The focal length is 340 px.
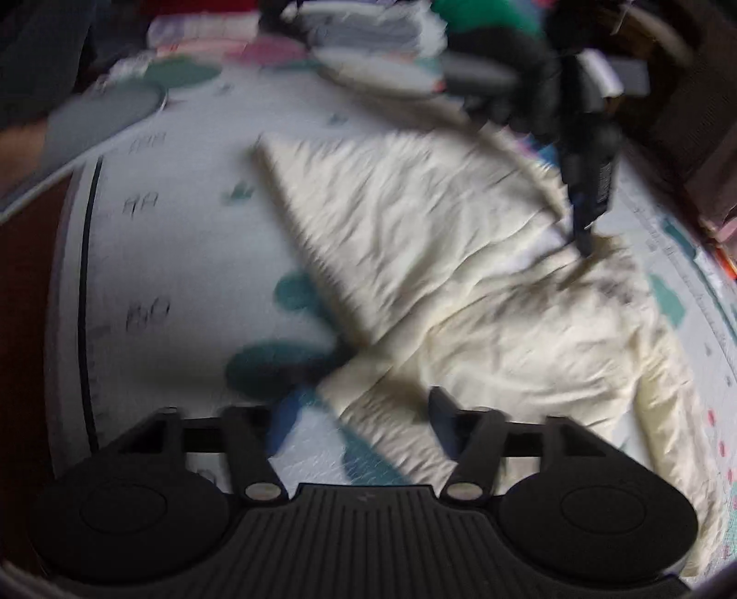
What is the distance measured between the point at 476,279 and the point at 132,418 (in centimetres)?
21.3

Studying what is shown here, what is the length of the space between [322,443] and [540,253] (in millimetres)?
231

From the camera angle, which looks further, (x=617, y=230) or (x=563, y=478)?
(x=617, y=230)

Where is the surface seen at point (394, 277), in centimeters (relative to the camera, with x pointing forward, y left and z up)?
(21.0, -2.0, 2.2)

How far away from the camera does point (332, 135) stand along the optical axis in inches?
11.47

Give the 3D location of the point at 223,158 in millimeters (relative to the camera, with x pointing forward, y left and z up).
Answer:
(247, 116, 129)

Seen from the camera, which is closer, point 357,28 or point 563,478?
point 563,478

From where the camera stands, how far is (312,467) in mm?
143

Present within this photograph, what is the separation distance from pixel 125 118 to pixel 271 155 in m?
0.203

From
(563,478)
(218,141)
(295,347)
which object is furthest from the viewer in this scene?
(218,141)

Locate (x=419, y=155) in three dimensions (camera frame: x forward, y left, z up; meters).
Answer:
(0.297, -0.054, 0.149)

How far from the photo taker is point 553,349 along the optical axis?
0.646 ft

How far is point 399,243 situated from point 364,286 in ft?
0.159

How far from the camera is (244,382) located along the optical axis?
0.515 ft

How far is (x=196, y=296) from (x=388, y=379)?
114 mm

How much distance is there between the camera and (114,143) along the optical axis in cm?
24.2

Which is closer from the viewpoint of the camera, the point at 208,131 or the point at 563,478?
the point at 563,478

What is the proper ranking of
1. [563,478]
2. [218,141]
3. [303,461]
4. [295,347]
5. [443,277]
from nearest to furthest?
1. [563,478]
2. [303,461]
3. [295,347]
4. [443,277]
5. [218,141]

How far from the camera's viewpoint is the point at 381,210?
24.4 cm

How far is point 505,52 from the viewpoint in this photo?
0.625ft

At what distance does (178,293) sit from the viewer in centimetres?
17.3

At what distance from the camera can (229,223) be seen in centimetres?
20.9
